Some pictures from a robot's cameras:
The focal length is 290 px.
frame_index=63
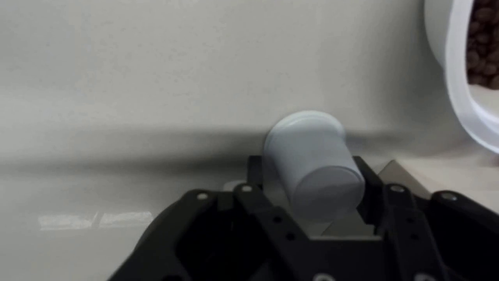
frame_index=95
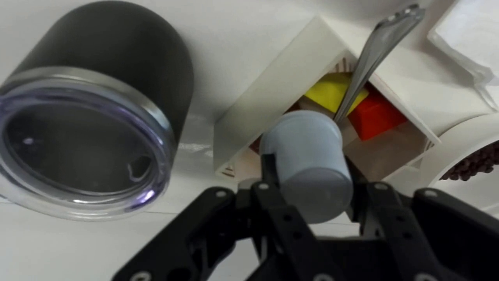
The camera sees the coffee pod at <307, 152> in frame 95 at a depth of 6 inches.
